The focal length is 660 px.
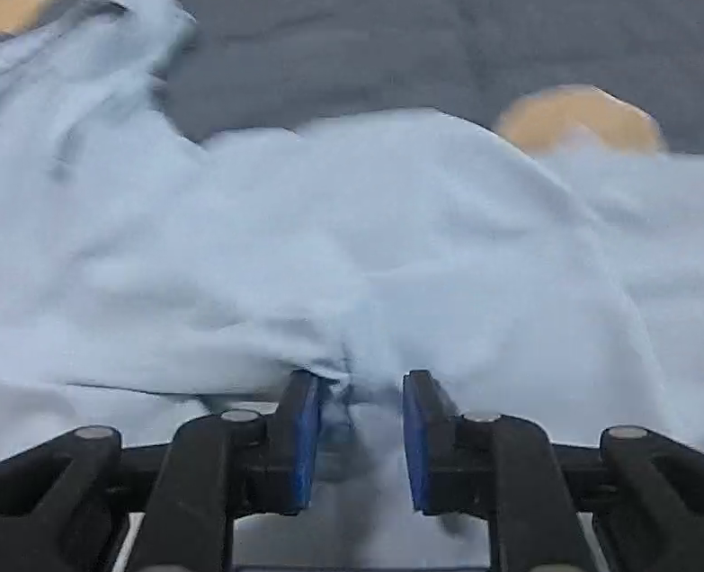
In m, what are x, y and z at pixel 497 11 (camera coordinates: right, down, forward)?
(0.067, -0.126, 0.286)

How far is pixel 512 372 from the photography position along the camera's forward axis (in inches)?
5.58

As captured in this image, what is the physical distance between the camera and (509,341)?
5.75 inches

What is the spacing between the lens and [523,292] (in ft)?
0.497

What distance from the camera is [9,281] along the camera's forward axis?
0.238 meters

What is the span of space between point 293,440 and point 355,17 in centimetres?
27.0

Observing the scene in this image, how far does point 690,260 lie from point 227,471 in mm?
132

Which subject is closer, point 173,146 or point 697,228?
point 697,228

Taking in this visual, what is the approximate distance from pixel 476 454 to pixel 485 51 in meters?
0.216

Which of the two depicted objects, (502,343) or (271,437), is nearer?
(271,437)

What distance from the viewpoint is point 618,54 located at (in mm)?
242

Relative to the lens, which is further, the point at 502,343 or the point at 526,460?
the point at 502,343

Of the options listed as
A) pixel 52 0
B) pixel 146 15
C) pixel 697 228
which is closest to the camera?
pixel 697 228

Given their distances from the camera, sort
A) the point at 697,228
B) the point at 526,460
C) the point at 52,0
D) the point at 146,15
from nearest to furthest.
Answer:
the point at 526,460
the point at 697,228
the point at 146,15
the point at 52,0

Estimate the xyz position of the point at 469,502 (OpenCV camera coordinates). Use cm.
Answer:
(1.7, 3.2, 9.4)

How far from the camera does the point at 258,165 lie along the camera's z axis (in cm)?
23.0

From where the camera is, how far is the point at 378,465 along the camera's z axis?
140 mm

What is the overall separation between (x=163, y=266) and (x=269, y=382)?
0.078m

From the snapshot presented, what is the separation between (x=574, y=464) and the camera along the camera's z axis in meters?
0.086

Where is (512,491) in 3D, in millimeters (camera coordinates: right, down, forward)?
(20, 25, 78)

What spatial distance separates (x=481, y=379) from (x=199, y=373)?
0.067 m

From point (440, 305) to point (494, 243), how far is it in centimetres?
2.5

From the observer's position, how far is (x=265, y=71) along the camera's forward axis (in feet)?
1.008
